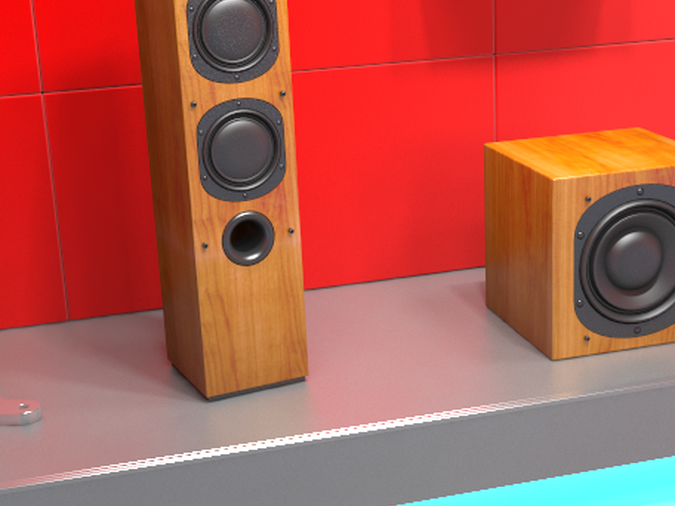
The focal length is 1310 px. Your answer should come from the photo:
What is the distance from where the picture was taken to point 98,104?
109 inches

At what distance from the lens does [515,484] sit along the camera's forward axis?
7.70 feet

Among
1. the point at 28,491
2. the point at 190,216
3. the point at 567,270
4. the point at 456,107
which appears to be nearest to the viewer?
the point at 28,491

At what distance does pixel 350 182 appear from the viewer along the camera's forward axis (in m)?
2.95

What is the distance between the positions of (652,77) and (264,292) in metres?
1.22

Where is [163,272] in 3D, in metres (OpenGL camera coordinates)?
(-0.33, -0.04, -2.51)

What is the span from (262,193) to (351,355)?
0.43 metres

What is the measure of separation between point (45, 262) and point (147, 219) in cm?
23

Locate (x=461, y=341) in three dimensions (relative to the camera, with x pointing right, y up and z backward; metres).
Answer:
(0.25, -0.18, -2.64)

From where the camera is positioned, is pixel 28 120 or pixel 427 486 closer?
pixel 427 486

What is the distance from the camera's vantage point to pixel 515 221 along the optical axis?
2602 mm

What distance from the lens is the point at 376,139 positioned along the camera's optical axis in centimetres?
294

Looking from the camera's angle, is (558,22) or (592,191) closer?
(592,191)

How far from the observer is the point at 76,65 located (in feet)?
8.96

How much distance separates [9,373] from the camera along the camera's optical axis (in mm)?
2587

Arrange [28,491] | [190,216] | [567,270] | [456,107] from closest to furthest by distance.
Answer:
[28,491] < [190,216] < [567,270] < [456,107]

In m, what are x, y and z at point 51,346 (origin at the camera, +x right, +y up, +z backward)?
(-0.59, -0.19, -2.72)

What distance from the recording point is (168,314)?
2529 mm

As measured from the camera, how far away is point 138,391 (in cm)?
247

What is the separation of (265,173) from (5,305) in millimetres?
802

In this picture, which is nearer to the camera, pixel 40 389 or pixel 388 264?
pixel 40 389

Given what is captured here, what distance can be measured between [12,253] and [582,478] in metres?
1.27

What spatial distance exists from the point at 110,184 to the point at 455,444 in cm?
99
